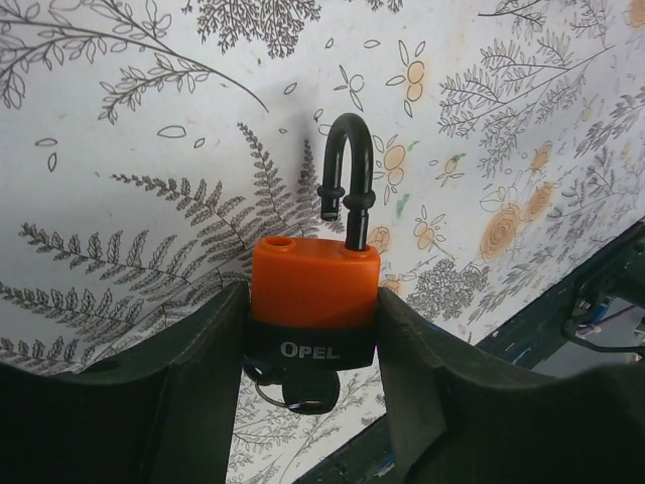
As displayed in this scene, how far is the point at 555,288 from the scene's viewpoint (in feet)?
1.24

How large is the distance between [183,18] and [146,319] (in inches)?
4.00

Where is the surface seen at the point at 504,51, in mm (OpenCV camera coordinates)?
(93, -94, 191)

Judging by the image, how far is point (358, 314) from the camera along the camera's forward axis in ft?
0.42

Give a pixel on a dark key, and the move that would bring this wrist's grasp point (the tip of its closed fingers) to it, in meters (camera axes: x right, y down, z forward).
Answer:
(303, 387), offset (-0.002, 0.033, -0.008)

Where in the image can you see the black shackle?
(348,171)

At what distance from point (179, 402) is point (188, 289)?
78mm

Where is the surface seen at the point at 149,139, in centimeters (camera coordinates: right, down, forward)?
(-5.0, -3.2, 12.0)

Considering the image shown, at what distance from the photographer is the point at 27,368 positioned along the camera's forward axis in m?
0.13

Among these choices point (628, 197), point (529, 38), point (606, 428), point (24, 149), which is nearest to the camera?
point (606, 428)

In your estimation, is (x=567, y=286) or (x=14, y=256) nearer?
(x=14, y=256)

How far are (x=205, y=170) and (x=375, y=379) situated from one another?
0.19 meters

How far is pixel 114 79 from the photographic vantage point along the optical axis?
108mm

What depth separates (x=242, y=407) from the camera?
0.20 metres

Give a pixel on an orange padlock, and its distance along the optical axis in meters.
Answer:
[314,294], 0.126 meters

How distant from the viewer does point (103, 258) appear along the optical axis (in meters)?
0.13

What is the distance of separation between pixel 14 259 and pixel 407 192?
16.0 centimetres

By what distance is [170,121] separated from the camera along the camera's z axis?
12.1 centimetres

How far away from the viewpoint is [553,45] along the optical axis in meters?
0.21

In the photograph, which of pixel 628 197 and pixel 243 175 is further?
pixel 628 197
